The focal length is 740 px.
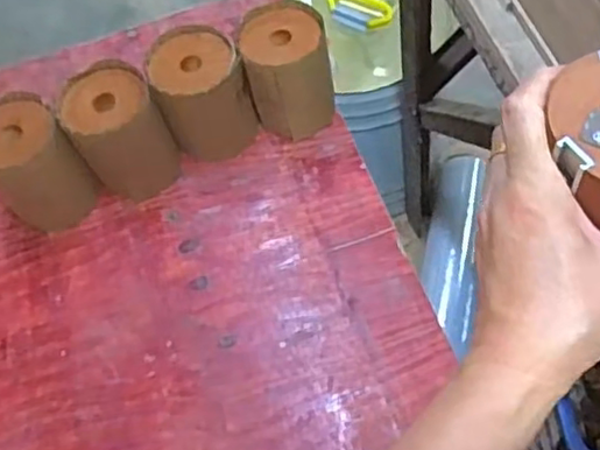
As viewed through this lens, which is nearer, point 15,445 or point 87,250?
point 15,445

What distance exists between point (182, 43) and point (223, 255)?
19.6cm

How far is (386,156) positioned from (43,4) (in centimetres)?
71.2

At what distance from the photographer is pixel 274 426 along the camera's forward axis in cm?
61.8

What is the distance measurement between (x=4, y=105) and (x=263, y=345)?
1.009 feet

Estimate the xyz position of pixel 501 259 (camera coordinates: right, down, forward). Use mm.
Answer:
(92, 16, 330)

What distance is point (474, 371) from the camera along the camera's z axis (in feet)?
1.033

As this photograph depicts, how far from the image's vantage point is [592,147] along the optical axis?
30.8 cm

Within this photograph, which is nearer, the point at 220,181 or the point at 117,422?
the point at 117,422

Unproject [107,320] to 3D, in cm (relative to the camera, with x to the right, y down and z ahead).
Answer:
(-16.9, 8.4, 67.8)

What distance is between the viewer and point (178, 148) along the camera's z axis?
2.373 ft

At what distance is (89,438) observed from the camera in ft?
2.064

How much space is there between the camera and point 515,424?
301 millimetres

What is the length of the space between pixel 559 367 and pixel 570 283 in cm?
3.6

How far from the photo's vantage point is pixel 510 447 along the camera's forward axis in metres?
0.301

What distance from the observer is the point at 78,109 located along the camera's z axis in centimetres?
65.5

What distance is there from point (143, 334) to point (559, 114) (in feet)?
1.486

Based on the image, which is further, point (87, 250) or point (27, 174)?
point (87, 250)

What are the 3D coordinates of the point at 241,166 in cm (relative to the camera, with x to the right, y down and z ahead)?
(-5.6, -5.8, 73.0)

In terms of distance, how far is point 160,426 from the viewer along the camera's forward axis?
2.055 ft

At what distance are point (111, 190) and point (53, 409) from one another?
0.201m
